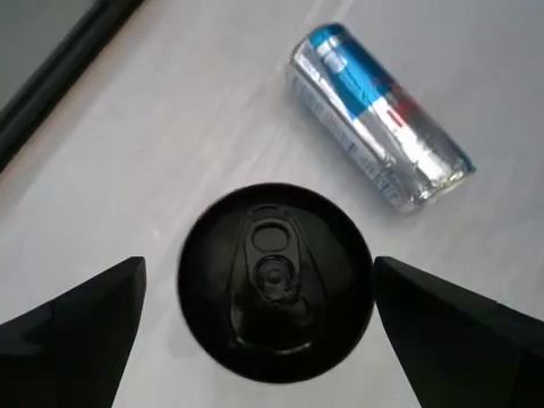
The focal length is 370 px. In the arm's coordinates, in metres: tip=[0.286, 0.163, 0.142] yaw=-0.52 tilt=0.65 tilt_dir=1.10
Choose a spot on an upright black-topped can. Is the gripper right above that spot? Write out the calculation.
Upright black-topped can: pixel (274, 281)
Where the gripper would land: (256, 271)
Offset right in the picture ≈ 0.005 m
Offset up in the picture ≈ -0.003 m
Picture right, in the arm's axes = (cos(yaw), sin(yaw)) = (cos(-0.52), sin(-0.52)) = (0.868, -0.497)
Picture up, in the arm's axes = (-sin(yaw), cos(yaw)) = (0.497, 0.868)
Move = offset right × picture right + offset up × picture up = 0.005 × (0.868, -0.497) + (-0.003) × (0.497, 0.868) = (0.003, -0.005) m
Goal = tip + move = (0.286, 0.163) + (0.003, -0.005) = (0.289, 0.158) m
Length of the move = √(0.003² + (-0.005)²) = 0.006 m
Lined up (within 0.02 m)? 0.006 < 0.02, so yes
